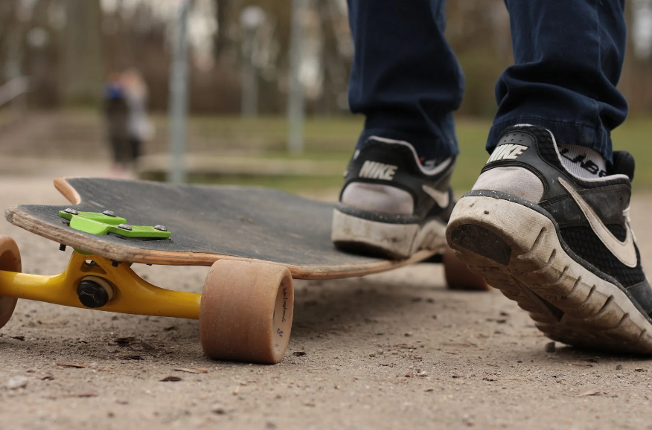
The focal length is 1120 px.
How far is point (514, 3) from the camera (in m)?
0.902
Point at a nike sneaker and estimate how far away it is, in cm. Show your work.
Position in the image: (393, 201)
Edge pixels: (341, 248), (452, 158)
Size in the image = sqrt((452 - 341)^2 + (248 - 158)^2) = 143 px
Real size ≈ 13.0 cm
Depth = focal length * real size / size in the image = 1120 * 13.0 / 143 = 101.8 cm
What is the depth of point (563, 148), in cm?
86.9
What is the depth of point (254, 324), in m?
0.800
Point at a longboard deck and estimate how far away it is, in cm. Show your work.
Position in the image: (205, 225)
Edge pixels: (5, 210), (434, 252)
Size in the image = sqrt((434 - 5)^2 + (252 - 210)^2) = 431 px
Real size ≈ 37.3 cm
Depth = focal length * real size / size in the image = 1120 * 37.3 / 431 = 96.9 cm
